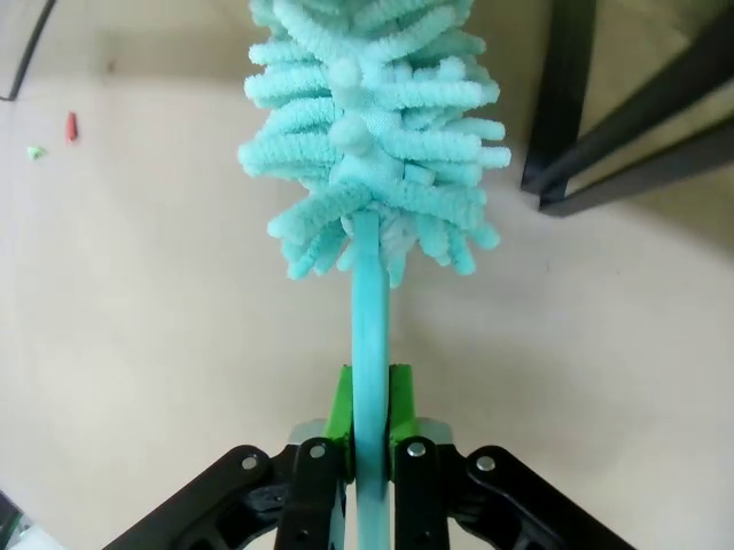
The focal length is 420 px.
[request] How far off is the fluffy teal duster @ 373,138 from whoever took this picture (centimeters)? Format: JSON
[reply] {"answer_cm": 9.5}
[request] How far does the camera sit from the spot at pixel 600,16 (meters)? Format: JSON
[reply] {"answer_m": 0.166}
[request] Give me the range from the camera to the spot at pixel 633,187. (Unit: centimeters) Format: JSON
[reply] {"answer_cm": 8.8}
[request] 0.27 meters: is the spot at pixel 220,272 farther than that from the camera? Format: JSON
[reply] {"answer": false}
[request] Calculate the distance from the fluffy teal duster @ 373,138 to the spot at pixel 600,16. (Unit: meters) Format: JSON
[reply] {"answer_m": 0.181}
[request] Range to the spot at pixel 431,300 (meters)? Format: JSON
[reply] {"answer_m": 0.195}
